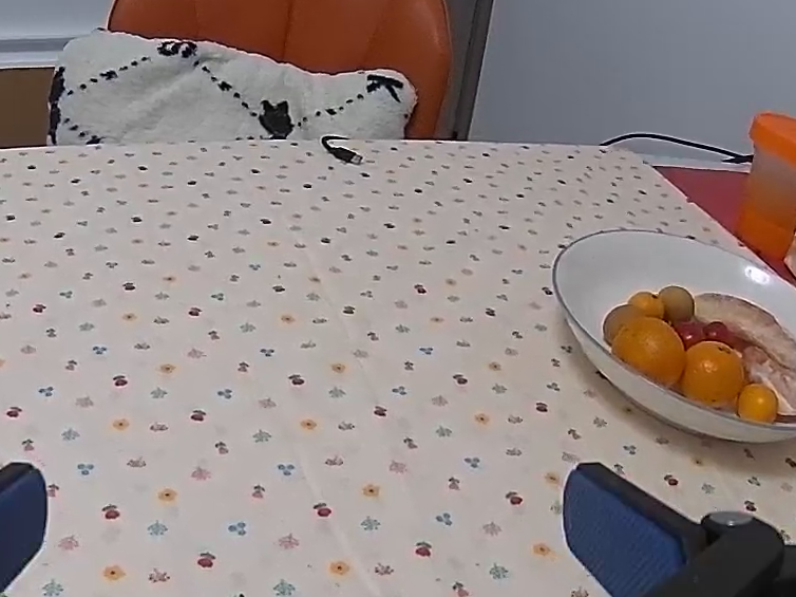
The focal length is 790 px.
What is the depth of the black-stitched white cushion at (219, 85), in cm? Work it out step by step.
Physical span ≈ 46.6 cm
Opposite edges: (52, 88), (409, 82)
Apparent span = √((409 - 52)² + (88 - 82)²) = 357 px
Distance = focal length × physical span / apparent span = 790 × 46.6 / 357 = 103.1 cm
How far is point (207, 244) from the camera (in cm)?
50.8
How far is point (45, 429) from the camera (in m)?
0.34
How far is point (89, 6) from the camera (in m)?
1.68
